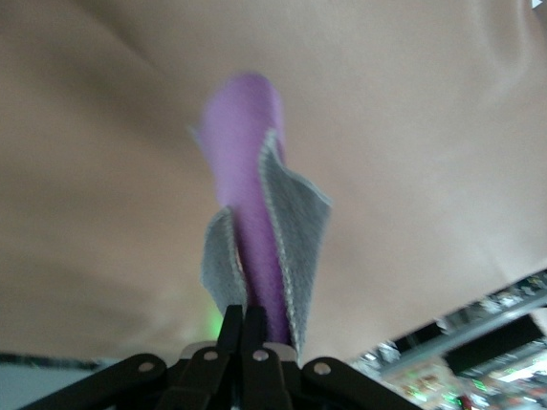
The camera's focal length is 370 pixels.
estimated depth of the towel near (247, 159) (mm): 218
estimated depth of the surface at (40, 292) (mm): 678
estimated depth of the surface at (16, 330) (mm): 749
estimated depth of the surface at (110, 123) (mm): 462
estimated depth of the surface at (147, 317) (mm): 858
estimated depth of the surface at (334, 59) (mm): 483
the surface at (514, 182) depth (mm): 853
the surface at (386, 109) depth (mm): 575
